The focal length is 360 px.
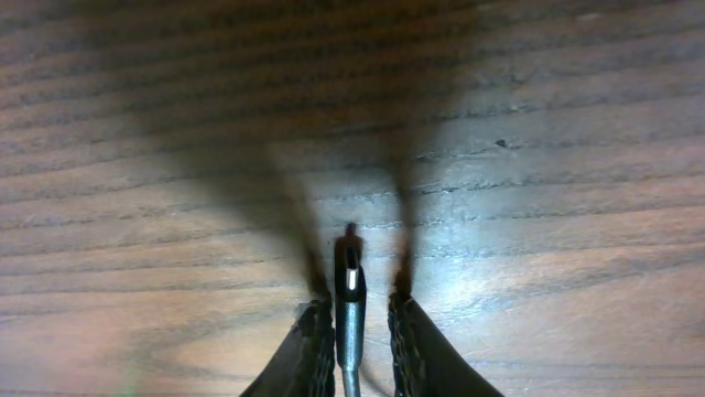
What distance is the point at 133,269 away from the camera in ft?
0.285

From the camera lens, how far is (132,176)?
0.065 meters

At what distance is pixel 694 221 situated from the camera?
7.2cm

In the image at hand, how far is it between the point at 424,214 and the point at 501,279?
0.033 metres

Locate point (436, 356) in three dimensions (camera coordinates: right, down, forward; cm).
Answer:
(1.6, 3.0, 6.6)

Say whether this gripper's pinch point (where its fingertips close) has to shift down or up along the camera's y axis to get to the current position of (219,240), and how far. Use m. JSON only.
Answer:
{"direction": "up", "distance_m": 0.025}

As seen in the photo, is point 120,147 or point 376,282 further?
point 376,282

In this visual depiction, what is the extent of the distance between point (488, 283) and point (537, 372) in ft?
0.230

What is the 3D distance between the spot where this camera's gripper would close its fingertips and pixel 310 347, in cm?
2.7

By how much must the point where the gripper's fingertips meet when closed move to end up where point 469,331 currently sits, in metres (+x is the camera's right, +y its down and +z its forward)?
(0.037, 0.006, 0.014)

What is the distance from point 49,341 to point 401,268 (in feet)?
0.396

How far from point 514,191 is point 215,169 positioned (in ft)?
0.181

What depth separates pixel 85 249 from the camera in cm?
8.1

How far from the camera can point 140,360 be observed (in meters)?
0.128

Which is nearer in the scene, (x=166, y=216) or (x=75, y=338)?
(x=166, y=216)

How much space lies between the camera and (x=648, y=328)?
106 millimetres

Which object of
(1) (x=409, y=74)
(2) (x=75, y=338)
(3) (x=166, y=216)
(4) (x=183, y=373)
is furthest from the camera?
(4) (x=183, y=373)

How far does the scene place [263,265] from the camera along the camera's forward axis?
0.085 m

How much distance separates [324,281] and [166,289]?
0.042 meters

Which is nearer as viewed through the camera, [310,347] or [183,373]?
[310,347]

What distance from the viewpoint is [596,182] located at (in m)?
0.065

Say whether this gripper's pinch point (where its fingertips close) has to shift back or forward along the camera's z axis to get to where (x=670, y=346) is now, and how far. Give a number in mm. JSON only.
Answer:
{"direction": "forward", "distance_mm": 21}

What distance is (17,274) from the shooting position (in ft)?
0.292

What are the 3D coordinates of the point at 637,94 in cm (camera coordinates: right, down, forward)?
(4.3, -1.5, 5.3)

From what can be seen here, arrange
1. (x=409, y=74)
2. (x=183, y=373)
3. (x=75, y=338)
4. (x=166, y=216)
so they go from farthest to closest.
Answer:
(x=183, y=373) > (x=75, y=338) > (x=166, y=216) > (x=409, y=74)

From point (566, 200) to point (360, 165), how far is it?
0.041 m

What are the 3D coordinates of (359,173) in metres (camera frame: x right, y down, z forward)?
(0.002, -0.004, 0.064)
